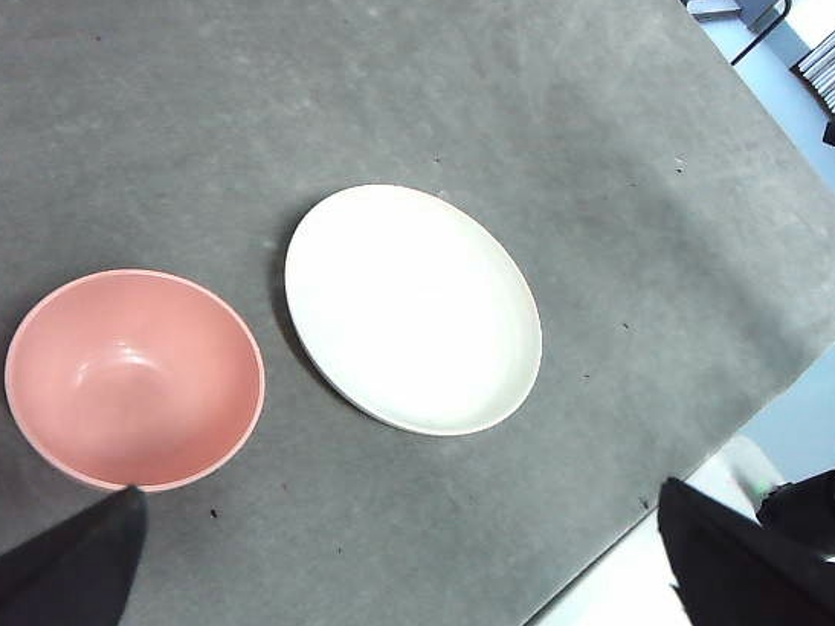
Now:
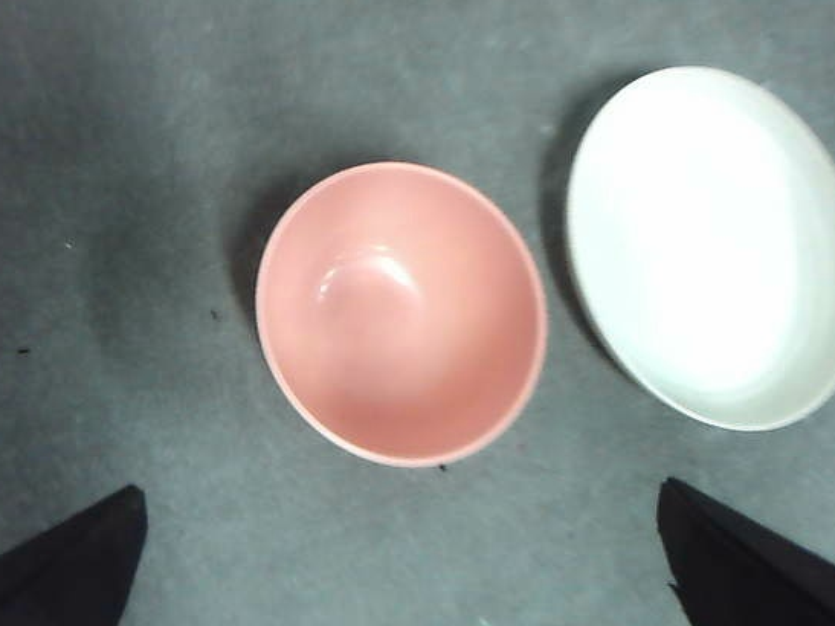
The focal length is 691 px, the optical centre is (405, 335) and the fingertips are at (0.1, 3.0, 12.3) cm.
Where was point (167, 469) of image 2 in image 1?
out of view
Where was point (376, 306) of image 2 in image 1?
[127, 387]
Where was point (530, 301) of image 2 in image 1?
[253, 360]
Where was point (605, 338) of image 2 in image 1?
[341, 389]
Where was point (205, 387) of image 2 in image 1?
out of view
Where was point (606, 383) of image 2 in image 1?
[352, 424]
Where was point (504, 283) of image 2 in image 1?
[232, 352]
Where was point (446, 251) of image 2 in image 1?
[182, 335]
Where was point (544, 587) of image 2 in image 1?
[322, 598]
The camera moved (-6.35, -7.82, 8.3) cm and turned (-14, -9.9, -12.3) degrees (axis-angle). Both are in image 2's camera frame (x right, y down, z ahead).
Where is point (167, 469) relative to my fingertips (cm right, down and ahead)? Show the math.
Match in image 1: out of view, so can't triangulate
Depth by eye ≈ 28.6 cm
Right of the camera = (x − centre x) × depth / focal length = (167 − 405) × 28.6 / 691 = -9.9 cm
Down from the camera = (y − centre y) × depth / focal length = (469 − 335) × 28.6 / 691 = 5.5 cm
From the fingertips = (right, down, depth) − fingertips = (-9.9, 5.5, 28.6) − (0.1, 3.0, 12.3) = (-10.0, 2.5, 16.3) cm
Between the fingers? no
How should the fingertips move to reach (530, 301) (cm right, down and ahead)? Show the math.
Match in image 1: (253, 360)
Lens distortion: small
With the camera's turn undone = (253, 360) rotated by (14, 9.9, 12.3) degrees = (389, 171)
Shift in x = 389 − 530 = -141 px
Pixels from centre = 389 − 405 = -16 px
Depth = (focal length × move right − pixels from centre × move ahead) / shift = (691 × (-6.35) − (-16) × 8.3) / (-141) = (-4387.85 − (-132.8)) / (-141) = -4255.05 / (-141) = 30.2 cm
Right of the camera = (x − centre x) × depth / focal length = (530 − 405) × 30.2 / 691 = 5.5 cm
Down from the camera = (y − centre y) × depth / focal length = (301 − 335) × 30.2 / 691 = -1.5 cm
From the fingertips = (right, down, depth) − fingertips = (5.5, -1.5, 30.2) − (0.1, 3.0, 12.3) = (5.4, -4.5, 17.9) cm
Between the fingers? no
